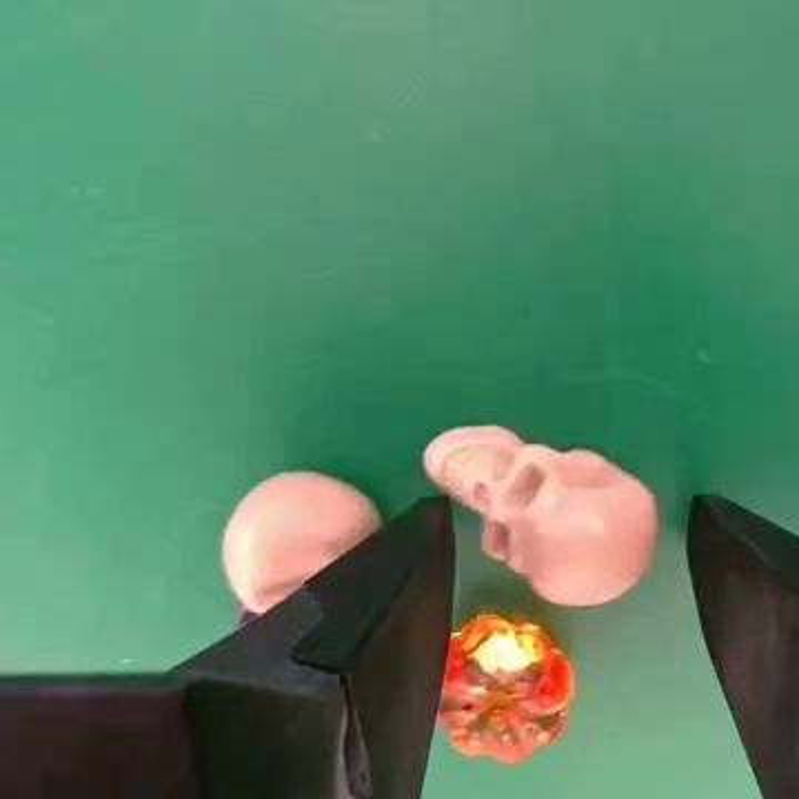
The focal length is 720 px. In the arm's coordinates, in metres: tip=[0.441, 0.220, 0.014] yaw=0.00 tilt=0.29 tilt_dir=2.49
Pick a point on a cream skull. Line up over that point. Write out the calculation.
Cream skull: at (551, 518)
Going straight down, the gripper lands at: (570, 531)
Error right in the picture ≈ -0.001 m
Error up in the picture ≈ 0.006 m
Picture right, in the arm's axes = (cos(yaw), sin(yaw)) = (cos(0.00), sin(0.00)) = (1.000, 0.000)
Picture up, in the arm's axes = (-sin(yaw), cos(yaw)) = (0.000, 1.000)
Move = error right × picture right + error up × picture up = -0.001 × (1.000, 0.000) + 0.006 × (0.000, 1.000) = (-0.001, 0.006) m
Goal = tip + move = (0.441, 0.220) + (-0.001, 0.006) = (0.440, 0.226) m
Distance to move = √((-0.001)² + 0.006²) = 0.006 m
Already lined up (within 0.02 m)? 0.006 < 0.02, so yes
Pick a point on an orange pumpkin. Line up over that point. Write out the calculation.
Orange pumpkin: at (507, 682)
Going straight down, the gripper lands at: (570, 531)
Error right in the picture ≈ -0.008 m
Error up in the picture ≈ -0.022 m
Picture right, in the arm's axes = (cos(yaw), sin(yaw)) = (cos(0.00), sin(0.00)) = (1.000, 0.000)
Picture up, in the arm's axes = (-sin(yaw), cos(yaw)) = (0.000, 1.000)
Move = error right × picture right + error up × picture up = -0.008 × (1.000, 0.000) + (-0.022) × (0.000, 1.000) = (-0.008, -0.022) m
Goal = tip + move = (0.441, 0.220) + (-0.008, -0.022) = (0.433, 0.198) m
Distance to move = √((-0.008)² + (-0.022)²) = 0.023 m
Already lined up (within 0.02 m)? 0.023 ≥ 0.02, so no
